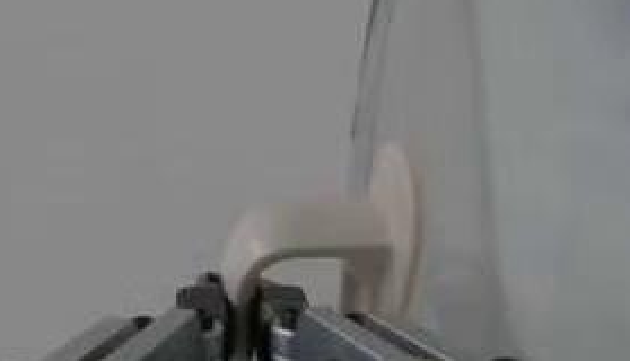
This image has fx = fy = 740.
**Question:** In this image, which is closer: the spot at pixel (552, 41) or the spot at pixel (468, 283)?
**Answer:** the spot at pixel (552, 41)

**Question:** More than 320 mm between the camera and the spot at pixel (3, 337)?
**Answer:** yes

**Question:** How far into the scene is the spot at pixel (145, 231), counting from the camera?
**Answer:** ~487 mm

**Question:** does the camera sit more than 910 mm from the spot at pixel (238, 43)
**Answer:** no

